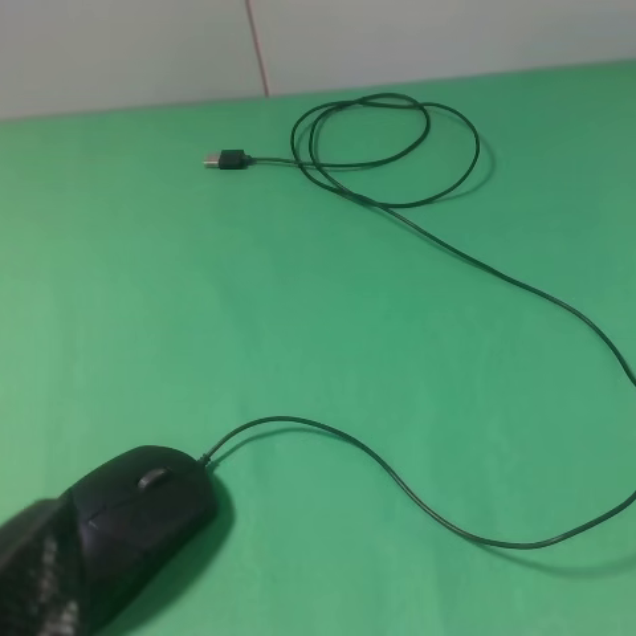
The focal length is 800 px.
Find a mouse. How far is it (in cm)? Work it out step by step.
Pixel: (141, 506)
Opposite edges: (81, 479), (165, 563)
Size in pixels = sqrt((165 - 81)**2 + (563 - 479)**2) = 119 px
Actual size ~ 5.9 cm
Depth = focal length * actual size / size in pixels = 800 * 5.9 / 119 = 39.7 cm
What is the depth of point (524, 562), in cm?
37.7
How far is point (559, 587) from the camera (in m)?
0.37
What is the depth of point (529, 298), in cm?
49.3
